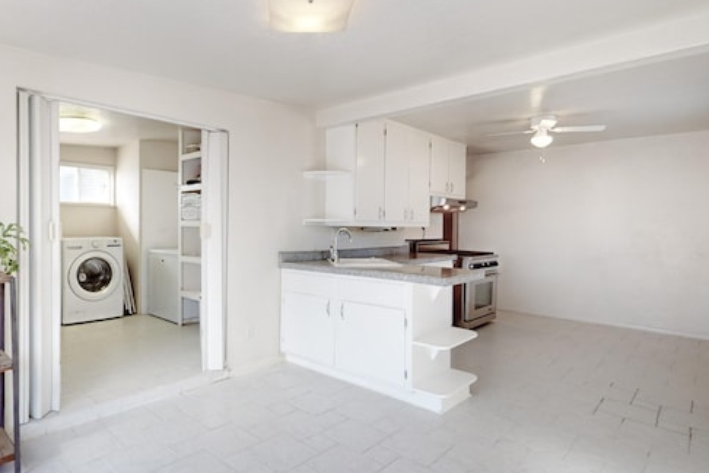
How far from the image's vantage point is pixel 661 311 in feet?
16.9

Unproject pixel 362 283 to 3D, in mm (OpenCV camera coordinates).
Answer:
(57, 351, 3324)

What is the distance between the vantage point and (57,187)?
2673mm

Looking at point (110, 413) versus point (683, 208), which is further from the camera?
point (683, 208)

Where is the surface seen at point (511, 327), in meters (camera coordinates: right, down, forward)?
(1.85, 1.07, 5.31)

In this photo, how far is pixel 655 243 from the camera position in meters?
5.14

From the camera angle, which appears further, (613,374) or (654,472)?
(613,374)

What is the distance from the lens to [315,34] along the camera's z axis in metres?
2.30

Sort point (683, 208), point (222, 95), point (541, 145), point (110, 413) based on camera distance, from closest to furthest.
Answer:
point (110, 413) → point (222, 95) → point (541, 145) → point (683, 208)

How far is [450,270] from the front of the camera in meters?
3.38

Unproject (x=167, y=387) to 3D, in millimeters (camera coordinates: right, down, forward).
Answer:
(-1363, 1091, 3187)

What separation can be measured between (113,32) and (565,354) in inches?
176

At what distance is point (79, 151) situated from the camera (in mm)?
5578

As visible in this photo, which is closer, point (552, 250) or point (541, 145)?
point (541, 145)

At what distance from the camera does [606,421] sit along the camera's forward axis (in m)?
2.92

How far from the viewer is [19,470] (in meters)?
2.13

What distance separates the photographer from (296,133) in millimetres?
3957

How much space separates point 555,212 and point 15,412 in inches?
228

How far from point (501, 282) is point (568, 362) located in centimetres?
236

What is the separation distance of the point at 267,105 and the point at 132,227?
3.05 metres

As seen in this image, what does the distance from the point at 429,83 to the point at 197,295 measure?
323 cm

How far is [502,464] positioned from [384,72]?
2435 mm

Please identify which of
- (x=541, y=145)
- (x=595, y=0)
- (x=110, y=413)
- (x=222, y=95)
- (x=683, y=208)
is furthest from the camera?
(x=683, y=208)
